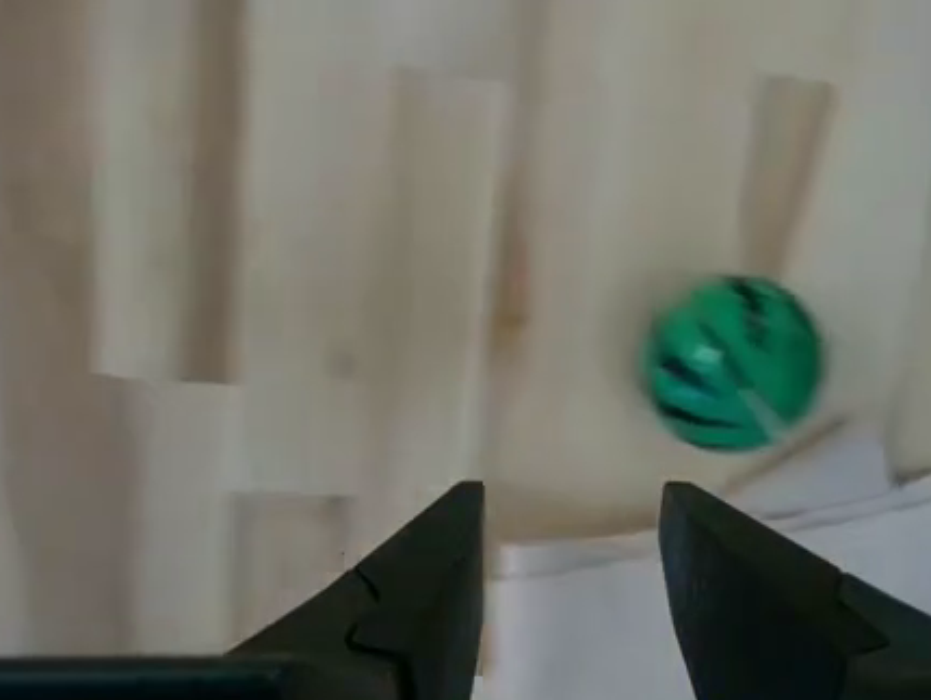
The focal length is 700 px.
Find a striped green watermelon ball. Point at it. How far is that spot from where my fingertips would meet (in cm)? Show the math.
Where the fingertips would meet: at (588, 519), depth ≈ 11.0 cm
Striped green watermelon ball: at (735, 360), depth ≈ 21.9 cm
Ahead = object depth - fingertip depth = 21.9 - 11.0 = 10.9 cm
Right of the fingertips ≈ 5.6 cm
Down from the fingertips ≈ -3.0 cm
Distance = √(ahead² + right² + down²) = √(10.9² + 5.6² + (-3.0)²) = 12.6 cm
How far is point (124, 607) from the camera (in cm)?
25.2
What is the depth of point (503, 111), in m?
0.24
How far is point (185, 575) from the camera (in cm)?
25.5
